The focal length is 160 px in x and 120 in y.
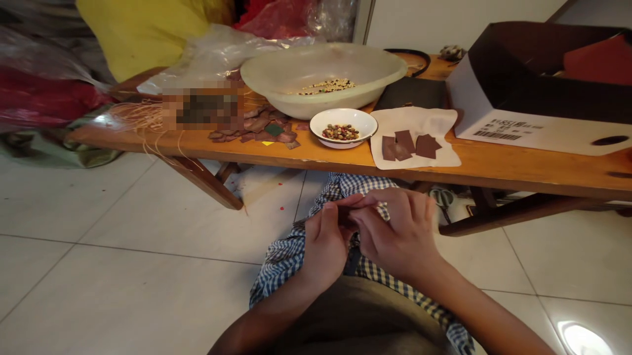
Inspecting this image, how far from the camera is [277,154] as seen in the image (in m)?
0.283

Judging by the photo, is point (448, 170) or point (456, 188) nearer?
point (448, 170)

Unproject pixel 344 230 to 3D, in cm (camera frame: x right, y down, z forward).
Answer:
(3.2, 8.9, 20.2)

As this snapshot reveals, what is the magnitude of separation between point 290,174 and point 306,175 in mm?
79

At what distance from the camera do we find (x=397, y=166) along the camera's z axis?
0.262m

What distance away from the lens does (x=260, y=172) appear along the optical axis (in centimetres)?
79.5

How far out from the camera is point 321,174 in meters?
0.758

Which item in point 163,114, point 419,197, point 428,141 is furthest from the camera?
point 163,114

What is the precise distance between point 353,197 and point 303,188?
546 mm

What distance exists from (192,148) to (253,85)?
192 mm

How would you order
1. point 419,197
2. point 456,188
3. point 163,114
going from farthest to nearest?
point 456,188 > point 163,114 > point 419,197

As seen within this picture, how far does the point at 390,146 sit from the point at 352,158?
71 mm

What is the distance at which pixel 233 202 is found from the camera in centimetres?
62.0

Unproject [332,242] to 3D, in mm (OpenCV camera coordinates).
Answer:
(13, 86, 159)

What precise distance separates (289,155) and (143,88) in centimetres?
50.0

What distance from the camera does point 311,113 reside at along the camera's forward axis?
11.64 inches

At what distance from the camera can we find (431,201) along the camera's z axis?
0.149 meters

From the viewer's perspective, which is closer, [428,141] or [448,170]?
[448,170]

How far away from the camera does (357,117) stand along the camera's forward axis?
0.952 ft

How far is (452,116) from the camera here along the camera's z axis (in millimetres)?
268

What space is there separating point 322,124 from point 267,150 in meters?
0.122

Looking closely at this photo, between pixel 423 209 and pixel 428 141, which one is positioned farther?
pixel 428 141

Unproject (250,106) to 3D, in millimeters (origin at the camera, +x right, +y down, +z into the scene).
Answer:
(-164, -226, 363)
